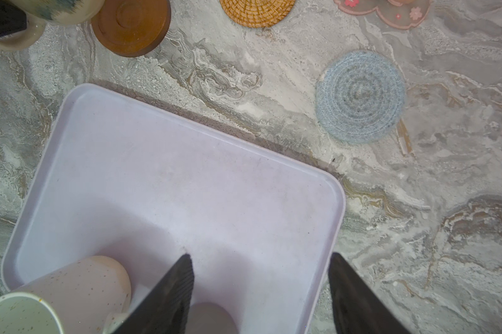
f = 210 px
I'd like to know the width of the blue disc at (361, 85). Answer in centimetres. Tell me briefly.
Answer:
The span of the blue disc at (361, 85) from edge to edge is 10.4 centimetres.
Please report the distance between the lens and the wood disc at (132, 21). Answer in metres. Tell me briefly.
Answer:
Looking through the camera, the wood disc at (132, 21) is about 0.292 metres away.
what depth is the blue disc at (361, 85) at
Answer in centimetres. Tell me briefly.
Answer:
The distance between the lens and the blue disc at (361, 85) is 26.1 centimetres.
